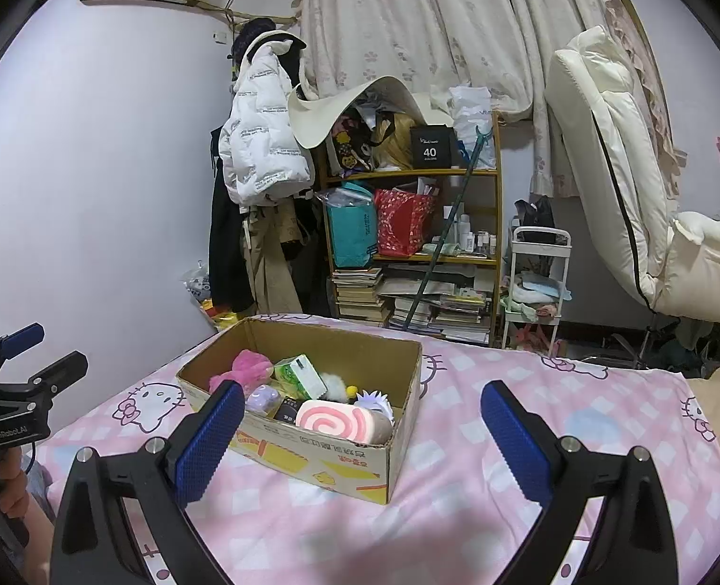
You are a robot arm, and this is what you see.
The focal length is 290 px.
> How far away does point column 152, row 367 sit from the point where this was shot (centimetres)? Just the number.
107.2
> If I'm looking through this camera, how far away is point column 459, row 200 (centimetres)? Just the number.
90.6
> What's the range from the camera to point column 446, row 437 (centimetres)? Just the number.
30.6
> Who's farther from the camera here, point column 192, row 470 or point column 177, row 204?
point column 177, row 204
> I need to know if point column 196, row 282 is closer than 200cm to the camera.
Yep
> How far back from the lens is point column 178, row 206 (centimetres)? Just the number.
109.9
